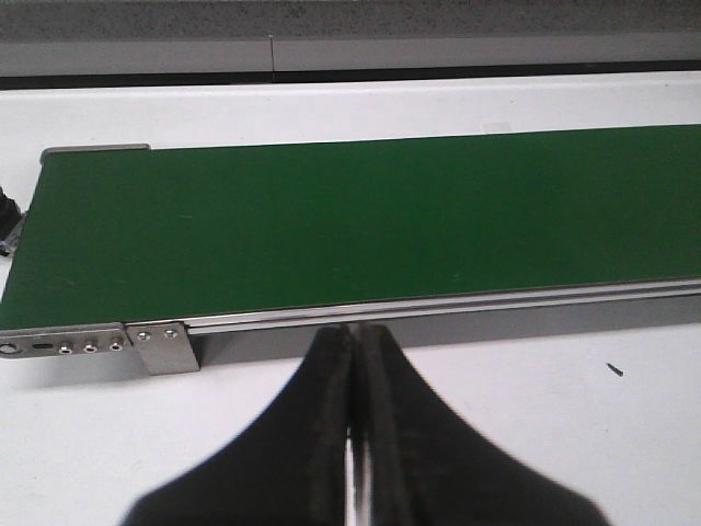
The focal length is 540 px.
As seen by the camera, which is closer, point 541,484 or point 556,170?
point 541,484

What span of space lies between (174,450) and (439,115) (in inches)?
15.60

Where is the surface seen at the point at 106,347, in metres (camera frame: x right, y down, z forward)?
(-0.148, 0.066, 0.328)

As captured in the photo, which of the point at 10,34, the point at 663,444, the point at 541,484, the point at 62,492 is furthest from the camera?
the point at 10,34

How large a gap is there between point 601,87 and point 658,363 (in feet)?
1.092

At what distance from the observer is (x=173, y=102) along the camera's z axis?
550 mm

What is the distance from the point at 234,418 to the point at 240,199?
15.0 cm

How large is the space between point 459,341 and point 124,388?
0.788ft

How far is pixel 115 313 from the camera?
326 mm

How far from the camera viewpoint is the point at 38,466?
1.098ft

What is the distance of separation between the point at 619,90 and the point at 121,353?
22.26 inches

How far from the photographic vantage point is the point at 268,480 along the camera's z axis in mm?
62

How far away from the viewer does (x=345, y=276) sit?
13.86 inches

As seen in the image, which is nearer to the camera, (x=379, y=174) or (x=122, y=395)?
(x=122, y=395)

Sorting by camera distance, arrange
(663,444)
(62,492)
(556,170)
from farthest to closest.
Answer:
(556,170) > (663,444) > (62,492)

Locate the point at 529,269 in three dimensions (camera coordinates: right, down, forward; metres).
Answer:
(0.120, 0.020, 0.362)

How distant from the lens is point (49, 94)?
1.791 feet

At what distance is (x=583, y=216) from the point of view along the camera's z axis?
393 mm

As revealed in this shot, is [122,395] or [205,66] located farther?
[205,66]

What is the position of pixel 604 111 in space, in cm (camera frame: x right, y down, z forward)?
(26.9, -13.6, 57.7)

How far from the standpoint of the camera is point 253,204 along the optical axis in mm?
386

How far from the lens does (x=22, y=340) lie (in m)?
0.315

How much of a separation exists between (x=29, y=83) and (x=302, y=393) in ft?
1.941
